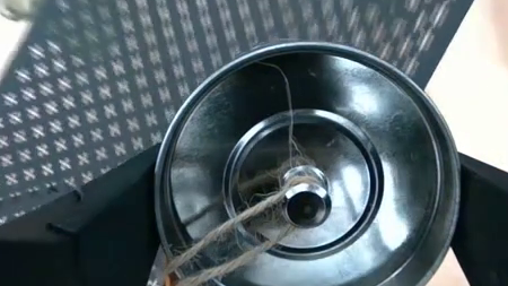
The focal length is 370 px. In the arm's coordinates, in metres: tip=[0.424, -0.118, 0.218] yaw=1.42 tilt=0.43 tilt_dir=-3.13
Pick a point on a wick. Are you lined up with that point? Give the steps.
Wick: at (260, 206)
Going straight down, the gripper lands at: (304, 162)
Error right in the picture ≈ -0.012 m
Error up in the picture ≈ -0.009 m
Picture right, in the arm's axes = (cos(yaw), sin(yaw)) = (cos(1.42), sin(1.42)) = (0.150, 0.989)
Picture up, in the arm's axes = (-sin(yaw), cos(yaw)) = (-0.989, 0.150)
Move = error right * picture right + error up * picture up = -0.012 * (0.150, 0.989) + (-0.009) * (-0.989, 0.150) = (0.007, -0.013) m
Goal = tip + move = (0.424, -0.118) + (0.007, -0.013) = (0.431, -0.131) m
Distance to move = sqrt(0.007^2 + (-0.013)^2) = 0.015 m
Lined up (within 0.02 m)? 0.015 < 0.02, so yes
